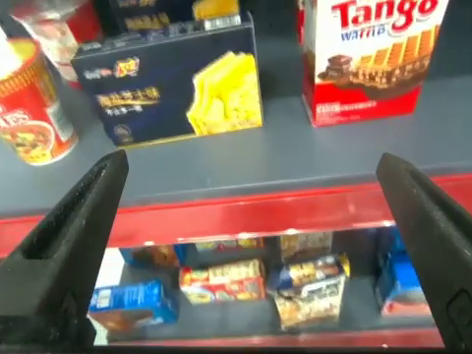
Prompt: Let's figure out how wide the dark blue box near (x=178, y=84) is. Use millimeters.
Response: About 107 mm across.

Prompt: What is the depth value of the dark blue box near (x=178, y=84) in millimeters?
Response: I'd say 294 mm.

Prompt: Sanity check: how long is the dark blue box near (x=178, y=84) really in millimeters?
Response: I make the dark blue box near (x=178, y=84) about 156 mm.

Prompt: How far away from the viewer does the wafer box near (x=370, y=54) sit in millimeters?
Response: 266 mm from the camera.

